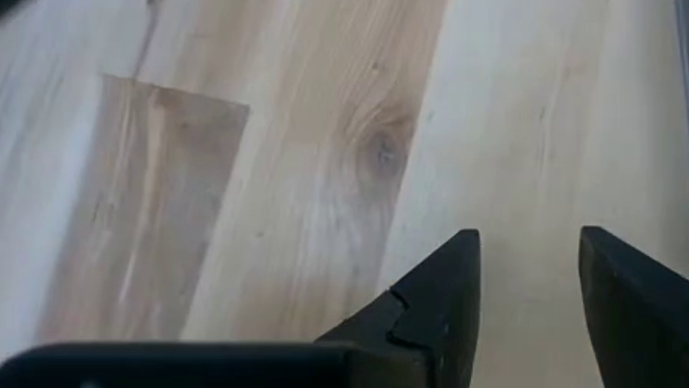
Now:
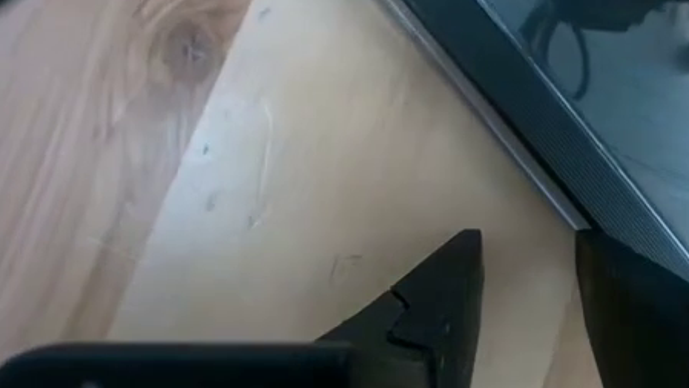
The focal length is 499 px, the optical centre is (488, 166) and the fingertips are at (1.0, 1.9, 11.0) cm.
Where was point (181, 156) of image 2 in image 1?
[386, 235]
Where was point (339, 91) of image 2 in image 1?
[498, 164]
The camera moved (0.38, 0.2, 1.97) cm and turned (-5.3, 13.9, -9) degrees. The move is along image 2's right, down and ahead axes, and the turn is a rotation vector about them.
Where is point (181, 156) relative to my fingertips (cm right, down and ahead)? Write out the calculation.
In image 1: (386, 235)
Lens distortion: small
With the camera's turn undone = (386, 235) rotated by (5.3, -13.9, 9) degrees = (245, 164)
Parallax in x = 245 - 181 = 64 px
Pixels from centre = 245 - 488 = -243 px
Depth = (focal length · move right - pixels from centre · move ahead) / parallax = (499 · 0.38 - (-243) · 1.97) / 64 = (189.62 - (-478.71)) / 64 = 668.33 / 64 = 10.4 cm
Right of the camera = (x - centre x) · depth / focal length = (181 - 488) · 10.4 / 499 = -6.4 cm
Down from the camera = (y - centre y) · depth / focal length = (156 - 166) · 10.4 / 499 = -0.2 cm
Offset = (right, down, depth) - fingertips = (-6.4, -0.2, 10.4) - (1.0, 1.9, 11.0) = (-7.4, -2.1, -0.6) cm
Between the fingers? no
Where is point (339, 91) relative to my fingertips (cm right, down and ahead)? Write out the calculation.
In image 1: (498, 164)
Lens distortion: small
With the camera's turn undone = (498, 164) rotated by (5.3, -13.9, 9) degrees = (379, 109)
Parallax in x = 379 - 339 = 40 px
Pixels from centre = 379 - 488 = -109 px
Depth = (focal length · move right - pixels from centre · move ahead) / parallax = (499 · 0.38 - (-109) · 1.97) / 40 = (189.62 - (-214.73)) / 40 = 404.35 / 40 = 10.1 cm
Right of the camera = (x - centre x) · depth / focal length = (339 - 488) · 10.1 / 499 = -3.0 cm
Down from the camera = (y - centre y) · depth / focal length = (91 - 166) · 10.1 / 499 = -1.5 cm
Offset = (right, down, depth) - fingertips = (-3.0, -1.5, 10.1) - (1.0, 1.9, 11.0) = (-4.0, -3.4, -0.9) cm
Between the fingers? no
